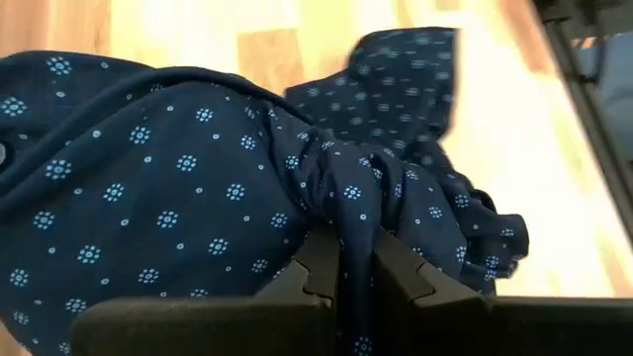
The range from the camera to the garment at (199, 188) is 4.2 inches.
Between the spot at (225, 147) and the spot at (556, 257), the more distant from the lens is the spot at (556, 257).
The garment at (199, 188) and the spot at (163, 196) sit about 0.5 inches from each other.
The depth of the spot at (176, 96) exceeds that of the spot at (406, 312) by 2.3 inches.
